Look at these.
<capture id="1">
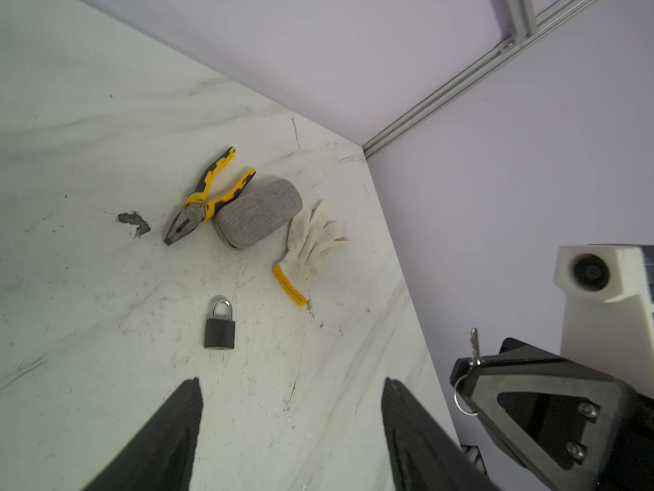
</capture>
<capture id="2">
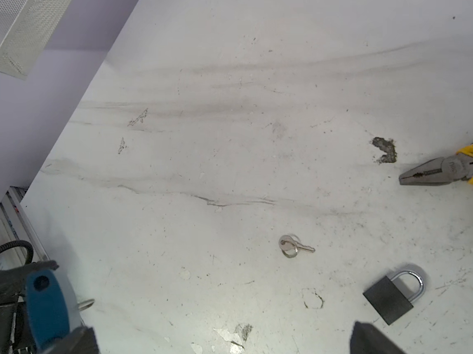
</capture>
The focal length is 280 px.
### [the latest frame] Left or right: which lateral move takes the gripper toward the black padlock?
Right.

